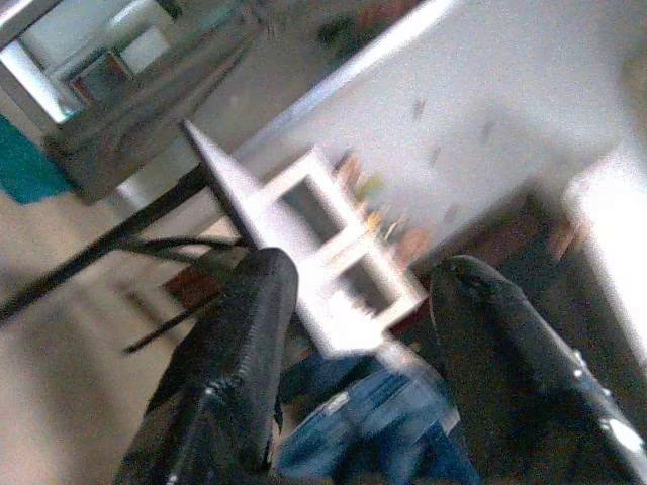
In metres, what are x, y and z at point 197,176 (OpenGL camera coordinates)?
(-0.225, 0.117, -0.712)

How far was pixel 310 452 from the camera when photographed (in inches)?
16.19

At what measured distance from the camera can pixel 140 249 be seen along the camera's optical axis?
2.639 ft

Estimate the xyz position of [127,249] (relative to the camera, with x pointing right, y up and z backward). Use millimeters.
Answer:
(-387, -11, -794)

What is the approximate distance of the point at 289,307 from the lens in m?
0.094

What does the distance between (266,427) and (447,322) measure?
0.042 meters

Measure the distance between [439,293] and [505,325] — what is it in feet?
0.070

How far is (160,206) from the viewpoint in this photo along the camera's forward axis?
2.437 ft

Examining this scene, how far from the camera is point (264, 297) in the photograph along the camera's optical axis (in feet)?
0.248

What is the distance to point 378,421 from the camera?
43.6 centimetres

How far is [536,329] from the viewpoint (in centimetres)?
6.6

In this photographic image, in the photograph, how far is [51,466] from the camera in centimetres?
82.4

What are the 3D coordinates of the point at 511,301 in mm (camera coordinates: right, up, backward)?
(32, -10, -72)

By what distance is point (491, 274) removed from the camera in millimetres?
80
